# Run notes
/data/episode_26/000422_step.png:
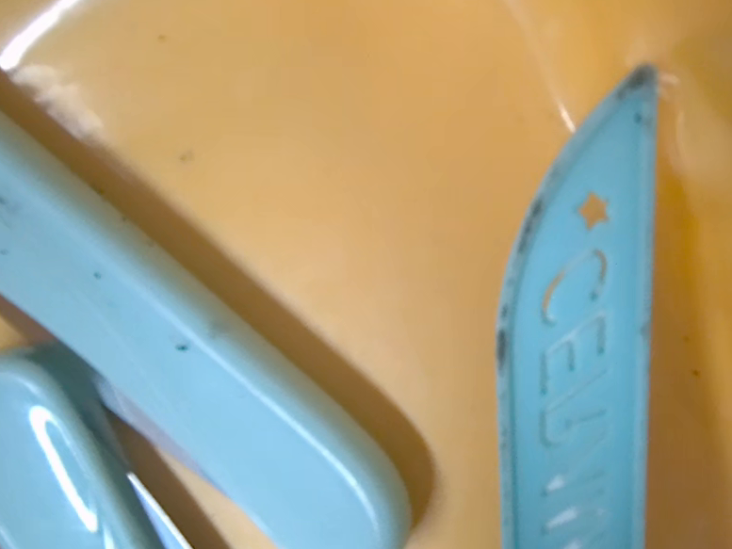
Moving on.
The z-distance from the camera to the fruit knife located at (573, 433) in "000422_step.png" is 7.5 cm.
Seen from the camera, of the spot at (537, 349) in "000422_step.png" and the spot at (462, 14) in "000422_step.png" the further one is the spot at (462, 14) in "000422_step.png".
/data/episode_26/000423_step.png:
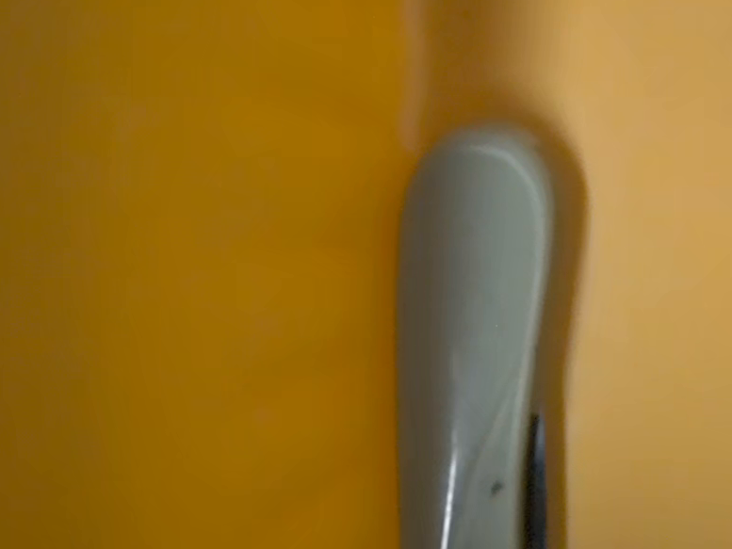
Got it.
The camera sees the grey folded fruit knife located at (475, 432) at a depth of 8.9 cm.
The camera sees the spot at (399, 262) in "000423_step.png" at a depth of 9.4 cm.
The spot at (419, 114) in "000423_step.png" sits 9.5 cm from the camera.
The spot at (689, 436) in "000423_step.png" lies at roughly 8.3 cm from the camera.
